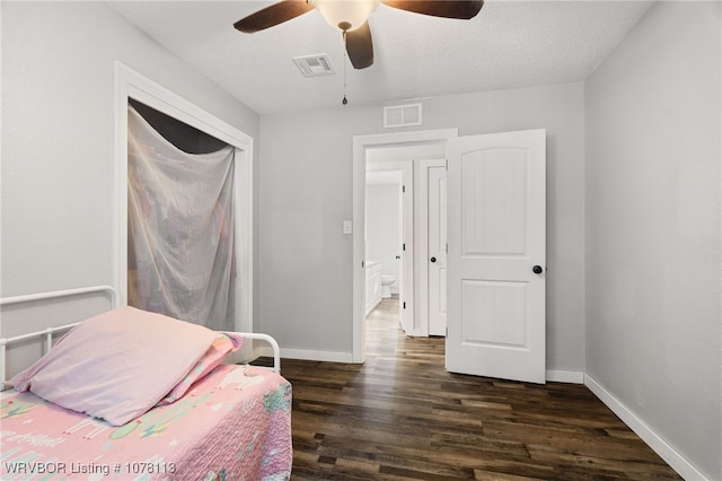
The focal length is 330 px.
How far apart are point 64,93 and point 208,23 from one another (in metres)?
0.86

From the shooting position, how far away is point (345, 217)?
3.13 metres

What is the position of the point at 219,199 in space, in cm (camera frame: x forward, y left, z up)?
(288, 125, 36)

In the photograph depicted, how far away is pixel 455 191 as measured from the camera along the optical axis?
2.86 meters

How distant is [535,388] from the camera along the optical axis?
8.39 feet

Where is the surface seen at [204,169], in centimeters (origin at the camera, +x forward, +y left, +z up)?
(263, 126, 57)

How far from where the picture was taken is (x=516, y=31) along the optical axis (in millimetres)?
2016

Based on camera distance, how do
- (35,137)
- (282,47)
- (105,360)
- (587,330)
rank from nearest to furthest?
(105,360), (35,137), (282,47), (587,330)

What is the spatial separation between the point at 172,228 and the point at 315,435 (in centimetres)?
166

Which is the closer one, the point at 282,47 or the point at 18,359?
the point at 18,359

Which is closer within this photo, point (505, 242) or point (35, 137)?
point (35, 137)

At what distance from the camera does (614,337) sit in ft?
7.34

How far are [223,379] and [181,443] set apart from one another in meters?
0.46

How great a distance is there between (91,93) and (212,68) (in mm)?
947

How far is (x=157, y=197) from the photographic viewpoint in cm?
217

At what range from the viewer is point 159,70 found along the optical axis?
2.13 m

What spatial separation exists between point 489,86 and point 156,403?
3049 millimetres

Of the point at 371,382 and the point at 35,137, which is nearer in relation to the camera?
the point at 35,137

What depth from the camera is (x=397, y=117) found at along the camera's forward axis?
9.87ft

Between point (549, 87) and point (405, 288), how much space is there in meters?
2.55

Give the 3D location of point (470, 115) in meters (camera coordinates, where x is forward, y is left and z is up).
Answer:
(2.88, -0.97, 1.10)

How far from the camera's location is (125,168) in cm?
187

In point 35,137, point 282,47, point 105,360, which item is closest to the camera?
point 105,360
